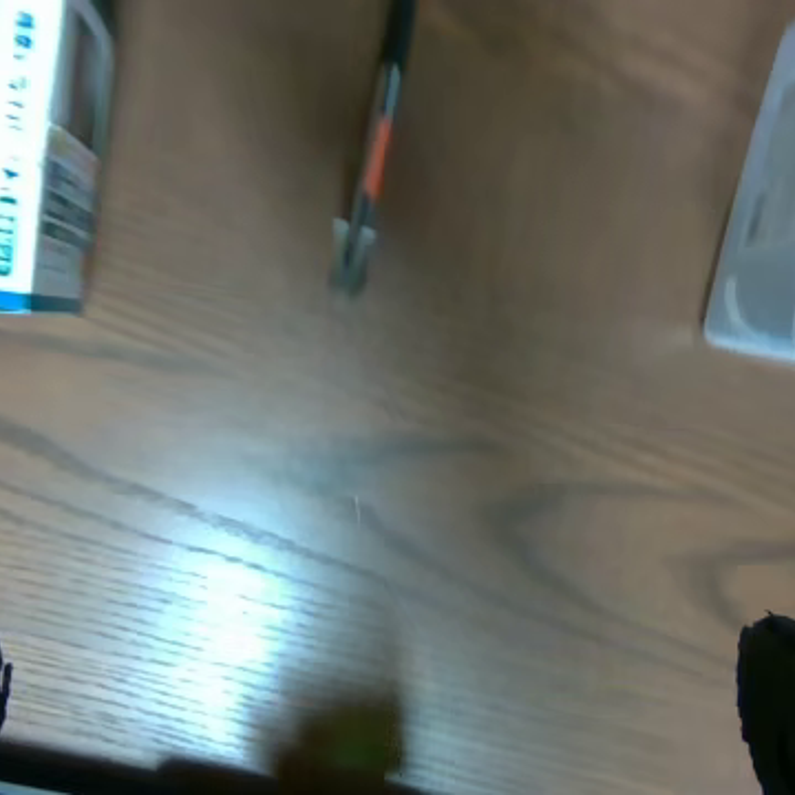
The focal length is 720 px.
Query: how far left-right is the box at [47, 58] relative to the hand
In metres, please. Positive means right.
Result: -0.120
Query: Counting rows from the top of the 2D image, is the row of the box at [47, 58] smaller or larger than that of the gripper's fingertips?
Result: smaller
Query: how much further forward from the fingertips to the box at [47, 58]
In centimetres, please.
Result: 20.6
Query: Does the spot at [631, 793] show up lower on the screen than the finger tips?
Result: yes
